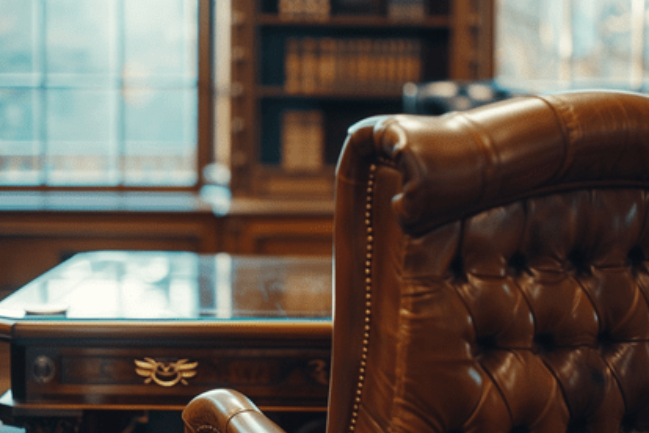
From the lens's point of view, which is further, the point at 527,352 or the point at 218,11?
the point at 218,11

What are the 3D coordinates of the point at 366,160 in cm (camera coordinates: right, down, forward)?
(5, -6, 101)

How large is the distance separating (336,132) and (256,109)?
50 cm

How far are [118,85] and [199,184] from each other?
691 millimetres

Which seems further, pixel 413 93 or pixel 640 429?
pixel 413 93

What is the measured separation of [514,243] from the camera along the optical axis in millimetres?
1002

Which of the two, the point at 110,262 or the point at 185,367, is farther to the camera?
the point at 110,262

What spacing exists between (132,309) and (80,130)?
331 centimetres

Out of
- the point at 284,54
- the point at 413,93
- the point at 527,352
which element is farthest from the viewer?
the point at 284,54

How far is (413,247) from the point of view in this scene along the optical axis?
959mm

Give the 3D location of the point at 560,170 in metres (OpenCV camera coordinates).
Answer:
(0.26, -0.05, 0.98)

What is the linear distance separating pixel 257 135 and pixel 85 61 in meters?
1.05

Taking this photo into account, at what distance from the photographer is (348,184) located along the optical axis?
1.02m

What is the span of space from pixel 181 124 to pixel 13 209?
0.98 metres

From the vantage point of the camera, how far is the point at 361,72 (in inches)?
185

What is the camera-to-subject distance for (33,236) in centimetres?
450

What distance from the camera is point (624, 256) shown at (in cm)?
105

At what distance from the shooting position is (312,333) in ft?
5.39

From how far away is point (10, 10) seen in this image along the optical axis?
4.81m

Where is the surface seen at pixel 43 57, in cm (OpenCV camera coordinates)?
(-150, -85, 485)

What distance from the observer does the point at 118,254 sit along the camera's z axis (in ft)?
8.79

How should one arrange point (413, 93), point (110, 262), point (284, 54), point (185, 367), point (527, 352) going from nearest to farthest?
point (527, 352)
point (185, 367)
point (110, 262)
point (413, 93)
point (284, 54)

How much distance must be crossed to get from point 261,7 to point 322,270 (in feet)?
8.55
